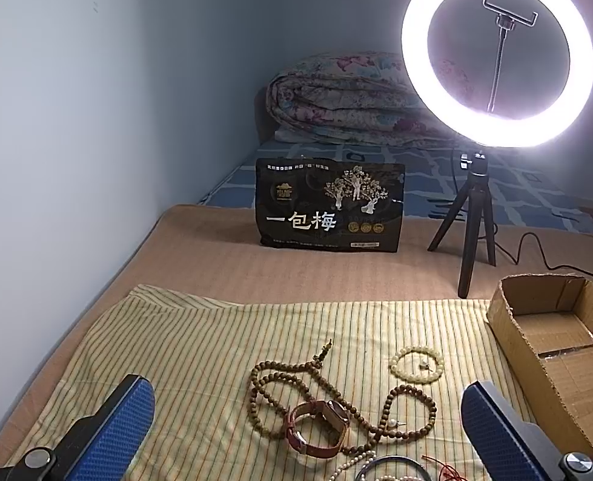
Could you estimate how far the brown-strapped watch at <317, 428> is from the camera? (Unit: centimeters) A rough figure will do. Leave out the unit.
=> 32
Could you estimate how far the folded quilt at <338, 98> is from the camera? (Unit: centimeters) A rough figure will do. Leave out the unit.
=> 118
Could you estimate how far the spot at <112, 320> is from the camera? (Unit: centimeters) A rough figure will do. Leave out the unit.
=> 45
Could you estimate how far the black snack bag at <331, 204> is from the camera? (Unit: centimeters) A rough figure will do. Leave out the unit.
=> 58
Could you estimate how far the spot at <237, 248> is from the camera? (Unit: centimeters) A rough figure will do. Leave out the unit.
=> 62
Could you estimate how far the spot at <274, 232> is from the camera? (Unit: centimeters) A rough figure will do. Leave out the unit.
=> 61
